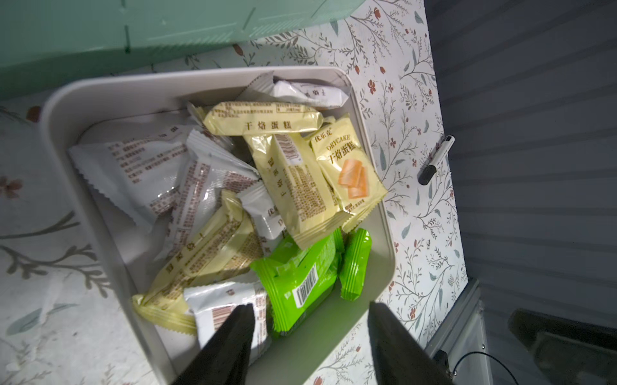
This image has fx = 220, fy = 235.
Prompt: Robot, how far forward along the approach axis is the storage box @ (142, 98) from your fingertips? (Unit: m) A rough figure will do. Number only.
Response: 0.06

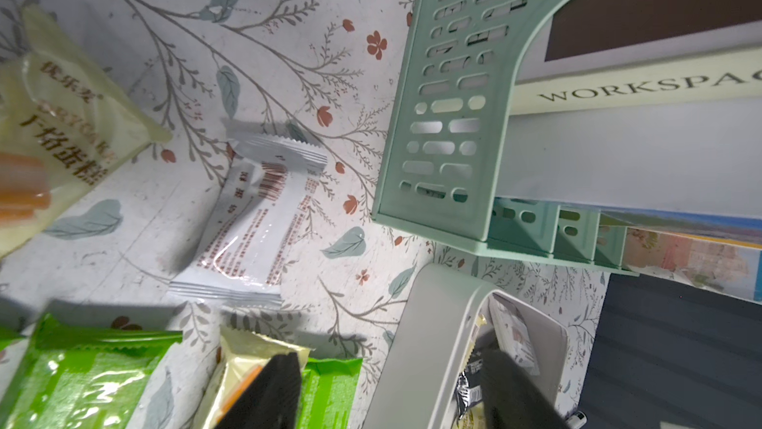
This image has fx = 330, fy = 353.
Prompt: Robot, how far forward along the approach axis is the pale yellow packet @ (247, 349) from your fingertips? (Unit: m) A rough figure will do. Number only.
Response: 0.05

